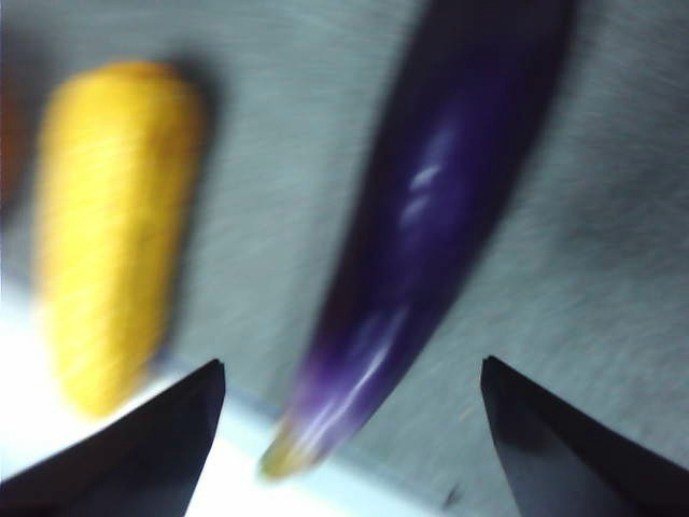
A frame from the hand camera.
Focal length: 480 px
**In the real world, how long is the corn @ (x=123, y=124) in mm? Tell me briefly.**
It measures roughly 139 millimetres.

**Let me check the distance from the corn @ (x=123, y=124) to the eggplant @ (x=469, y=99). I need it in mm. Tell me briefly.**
About 116 millimetres apart.

